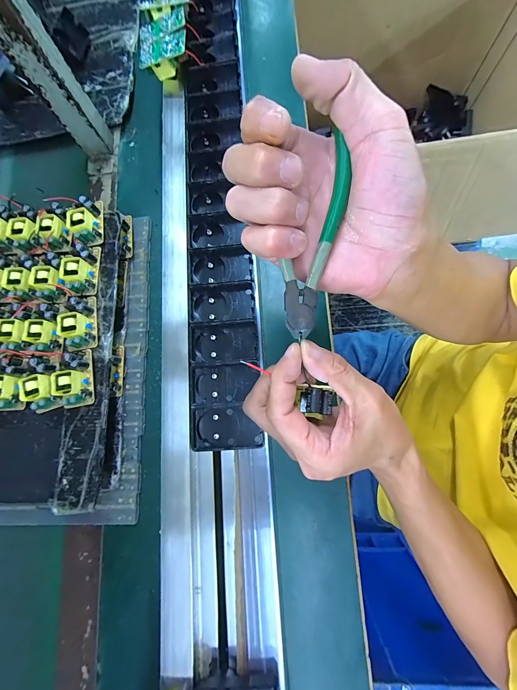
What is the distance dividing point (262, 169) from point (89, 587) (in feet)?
1.487

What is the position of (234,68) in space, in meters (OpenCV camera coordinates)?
(-0.031, -0.356, 0.365)

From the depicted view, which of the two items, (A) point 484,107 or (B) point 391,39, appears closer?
(B) point 391,39

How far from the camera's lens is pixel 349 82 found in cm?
14.8

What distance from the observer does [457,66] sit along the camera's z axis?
0.669 metres

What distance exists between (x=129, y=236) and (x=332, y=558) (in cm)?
47.5

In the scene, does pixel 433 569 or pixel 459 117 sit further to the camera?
pixel 459 117

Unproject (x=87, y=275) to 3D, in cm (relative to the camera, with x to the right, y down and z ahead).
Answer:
(-20.8, -8.4, 34.4)

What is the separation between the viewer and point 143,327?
37.5 centimetres

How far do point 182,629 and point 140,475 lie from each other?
15.1 cm

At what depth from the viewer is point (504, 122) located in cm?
70.0

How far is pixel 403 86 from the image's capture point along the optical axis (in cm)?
72.6

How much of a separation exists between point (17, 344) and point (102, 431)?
0.144m

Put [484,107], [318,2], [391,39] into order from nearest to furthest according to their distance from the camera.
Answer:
1. [318,2]
2. [391,39]
3. [484,107]

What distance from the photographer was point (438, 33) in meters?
0.610

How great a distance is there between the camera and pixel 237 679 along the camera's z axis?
0.245m

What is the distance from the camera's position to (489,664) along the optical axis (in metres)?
0.242

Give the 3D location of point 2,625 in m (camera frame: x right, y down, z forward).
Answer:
(-0.315, 0.345, 0.349)

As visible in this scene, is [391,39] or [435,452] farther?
[391,39]

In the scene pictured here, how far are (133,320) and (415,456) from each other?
1.138 feet

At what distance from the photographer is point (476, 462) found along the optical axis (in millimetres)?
317

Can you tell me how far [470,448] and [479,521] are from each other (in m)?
0.073

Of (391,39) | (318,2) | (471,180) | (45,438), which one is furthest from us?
(391,39)
